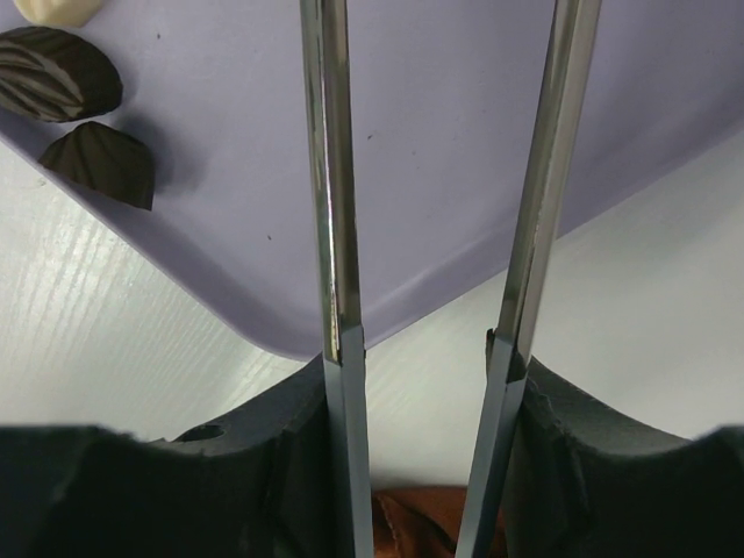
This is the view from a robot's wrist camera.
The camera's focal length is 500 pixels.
Is the strip of image to the left of the lilac tray at (701, 61) wider than the strip to its right?
Answer:
yes
To turn away from the chocolate at (36, 69), should the wrist camera pan right or left?
Answer:
right
Would the part of the lilac tray at (701, 61) survive a crop that discards the left half of the image?
Answer:
yes
Which direction, right or left, would a camera pan that heads toward the chocolate at (36, 69)?
Answer:
left
